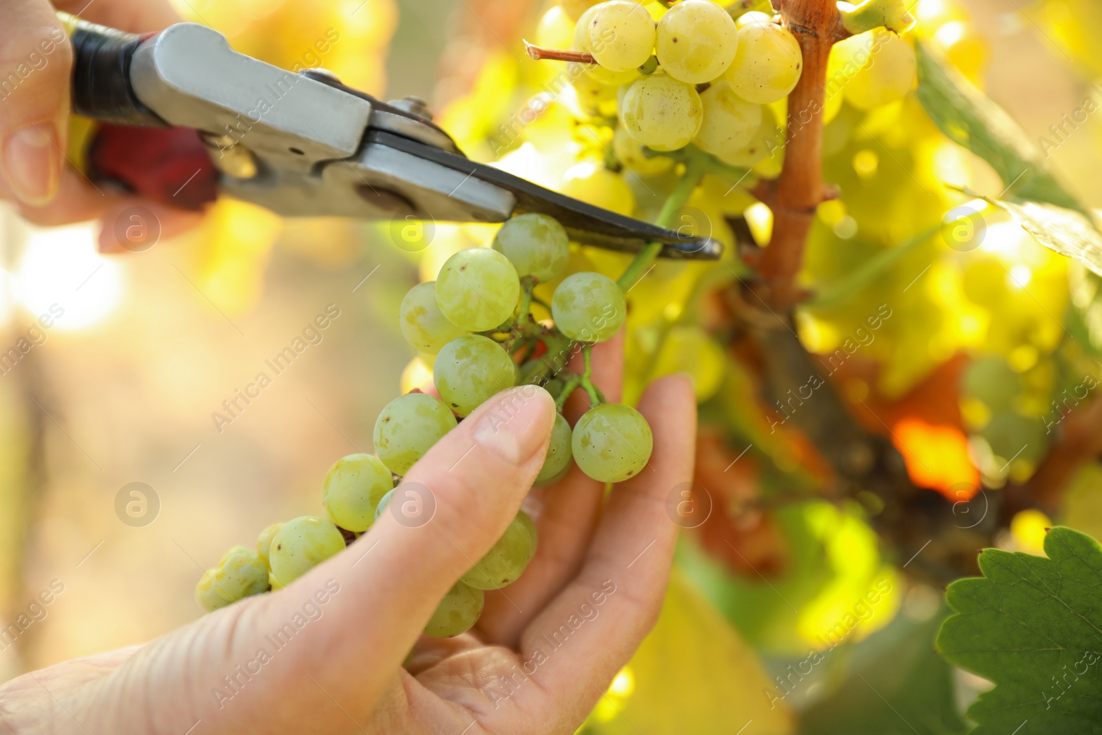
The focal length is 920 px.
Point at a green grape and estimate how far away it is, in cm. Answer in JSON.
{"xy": [477, 288], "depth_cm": 17.1}
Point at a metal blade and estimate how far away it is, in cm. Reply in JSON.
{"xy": [562, 206], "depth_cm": 18.7}
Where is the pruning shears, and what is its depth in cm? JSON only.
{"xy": [297, 140], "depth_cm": 19.6}
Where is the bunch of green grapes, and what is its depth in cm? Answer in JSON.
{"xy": [463, 379], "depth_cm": 17.4}
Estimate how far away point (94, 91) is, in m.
0.216
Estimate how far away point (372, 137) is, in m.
0.197
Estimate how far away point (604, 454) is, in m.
0.177
